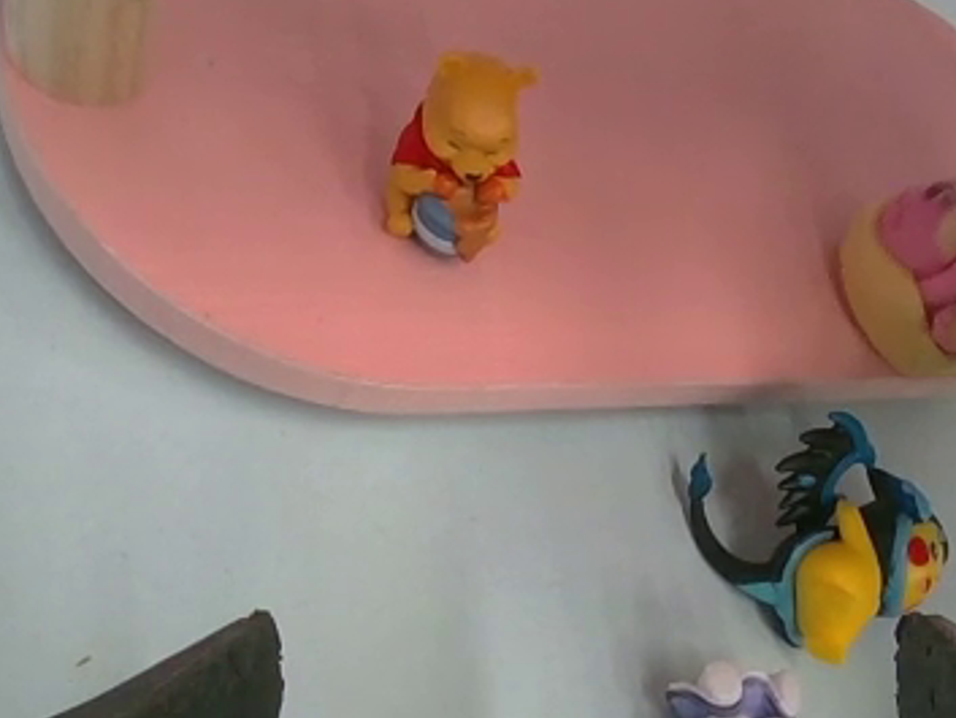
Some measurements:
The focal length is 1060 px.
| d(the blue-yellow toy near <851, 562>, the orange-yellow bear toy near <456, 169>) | 0.150 m |
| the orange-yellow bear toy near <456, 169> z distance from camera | 0.250 m |
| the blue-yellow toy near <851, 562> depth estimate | 0.299 m |
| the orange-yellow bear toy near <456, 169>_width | 0.029 m |
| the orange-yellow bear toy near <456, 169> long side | 0.048 m |
